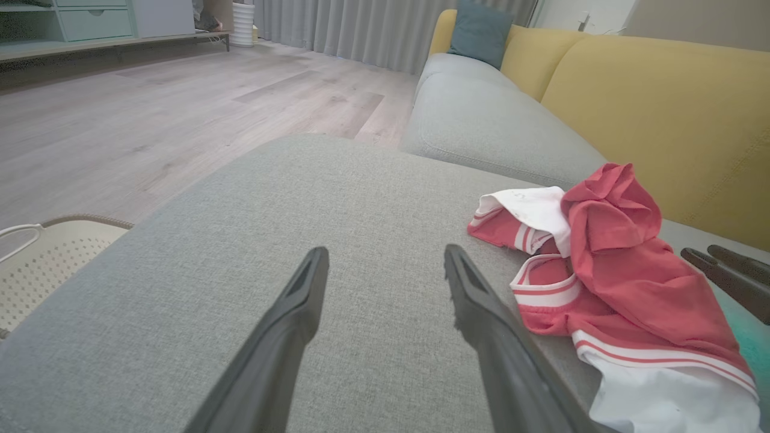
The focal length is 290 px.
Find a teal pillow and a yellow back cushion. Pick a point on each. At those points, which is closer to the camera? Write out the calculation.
Teal pillow: pixel (482, 24), depth ≈ 228.5 cm
Yellow back cushion: pixel (664, 100), depth ≈ 70.1 cm
Compare the depths: 70.1 < 228.5
Closer: yellow back cushion
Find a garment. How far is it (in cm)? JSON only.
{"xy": [618, 296], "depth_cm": 22.2}
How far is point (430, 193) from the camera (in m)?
0.365
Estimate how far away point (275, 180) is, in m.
0.340
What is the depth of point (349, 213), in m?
0.302
